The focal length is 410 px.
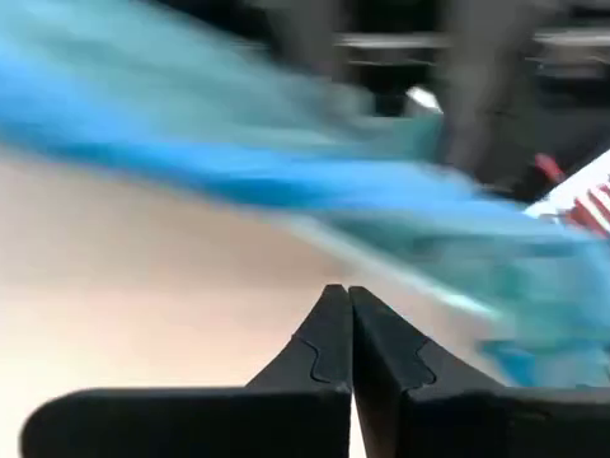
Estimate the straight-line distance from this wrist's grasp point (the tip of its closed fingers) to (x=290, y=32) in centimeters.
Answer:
8.7

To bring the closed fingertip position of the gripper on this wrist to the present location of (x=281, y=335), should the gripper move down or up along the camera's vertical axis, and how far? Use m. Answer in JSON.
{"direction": "down", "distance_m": 0.105}

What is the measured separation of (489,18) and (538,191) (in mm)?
616

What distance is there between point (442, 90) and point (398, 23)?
0.118ft

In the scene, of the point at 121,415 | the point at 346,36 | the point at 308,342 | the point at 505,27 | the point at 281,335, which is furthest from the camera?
the point at 281,335

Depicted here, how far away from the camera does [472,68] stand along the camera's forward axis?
0.124 meters

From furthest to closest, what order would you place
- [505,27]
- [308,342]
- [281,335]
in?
1. [281,335]
2. [505,27]
3. [308,342]

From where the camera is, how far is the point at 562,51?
14.1 centimetres

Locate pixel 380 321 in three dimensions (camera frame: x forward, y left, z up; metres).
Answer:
(0.081, -0.015, -0.018)

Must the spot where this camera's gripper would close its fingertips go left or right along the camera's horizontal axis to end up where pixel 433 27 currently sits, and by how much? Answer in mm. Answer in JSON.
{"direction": "right", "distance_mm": 33}

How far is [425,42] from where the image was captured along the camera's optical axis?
0.481 ft

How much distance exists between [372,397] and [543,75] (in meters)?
0.137

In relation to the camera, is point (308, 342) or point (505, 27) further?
point (505, 27)

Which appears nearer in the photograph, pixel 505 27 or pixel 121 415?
pixel 121 415

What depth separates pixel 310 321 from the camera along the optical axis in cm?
8.1

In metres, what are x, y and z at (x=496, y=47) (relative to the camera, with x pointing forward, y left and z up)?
(0.121, -0.057, 0.054)

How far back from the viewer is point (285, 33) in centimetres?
13.2

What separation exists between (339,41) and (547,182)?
24.66 inches

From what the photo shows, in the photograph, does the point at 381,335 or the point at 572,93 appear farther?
the point at 572,93

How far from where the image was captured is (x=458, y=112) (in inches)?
5.04

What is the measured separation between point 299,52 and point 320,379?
0.356 feet

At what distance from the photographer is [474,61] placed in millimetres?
123

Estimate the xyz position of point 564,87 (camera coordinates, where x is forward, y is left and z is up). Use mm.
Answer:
(153, -98, 54)

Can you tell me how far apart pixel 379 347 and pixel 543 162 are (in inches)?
26.68

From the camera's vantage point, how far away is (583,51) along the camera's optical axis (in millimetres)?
139

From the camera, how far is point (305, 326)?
0.079 metres

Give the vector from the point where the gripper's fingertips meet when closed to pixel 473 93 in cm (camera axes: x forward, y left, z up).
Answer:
(1.7, -3.9, 6.2)
